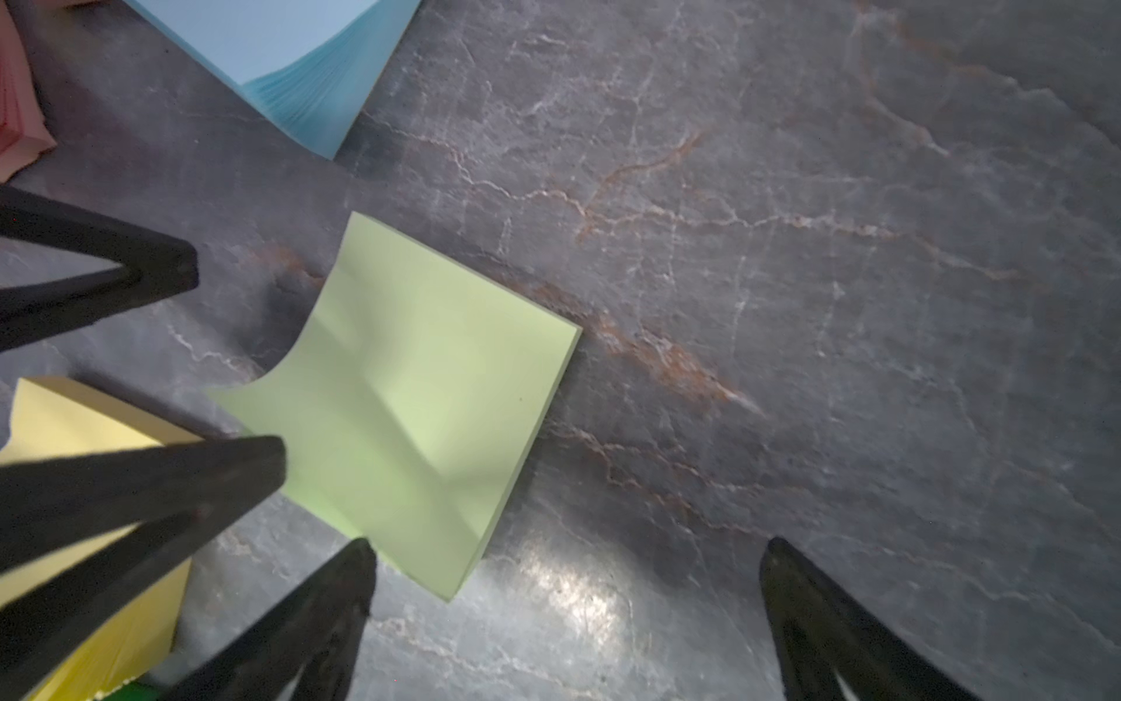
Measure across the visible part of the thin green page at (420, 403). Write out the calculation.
True size ≈ 7.8 cm
Edges: (305, 327), (519, 469)
Size in pixels = √((519 - 305)² + (469 - 327)²) = 257 px
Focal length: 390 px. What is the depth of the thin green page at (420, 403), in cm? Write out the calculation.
Depth = focal length · true size / size in pixels = 390 · 7.8 / 257 = 11.8 cm
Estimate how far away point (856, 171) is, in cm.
10.5
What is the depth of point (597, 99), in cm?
11.7
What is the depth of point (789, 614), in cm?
8.4
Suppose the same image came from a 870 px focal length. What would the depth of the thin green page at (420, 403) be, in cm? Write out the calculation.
Depth = focal length · true size / size in pixels = 870 · 7.8 / 257 = 26.4 cm
